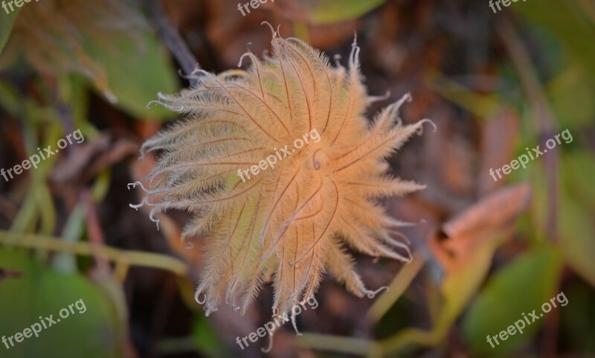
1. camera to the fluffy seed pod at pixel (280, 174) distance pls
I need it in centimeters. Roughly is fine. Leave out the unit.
13
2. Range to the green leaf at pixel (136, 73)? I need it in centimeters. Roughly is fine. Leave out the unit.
17
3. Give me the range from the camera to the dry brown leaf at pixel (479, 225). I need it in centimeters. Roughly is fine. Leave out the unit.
17
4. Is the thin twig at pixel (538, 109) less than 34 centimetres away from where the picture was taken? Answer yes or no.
Yes.
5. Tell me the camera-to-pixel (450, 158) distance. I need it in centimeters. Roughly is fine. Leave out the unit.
20
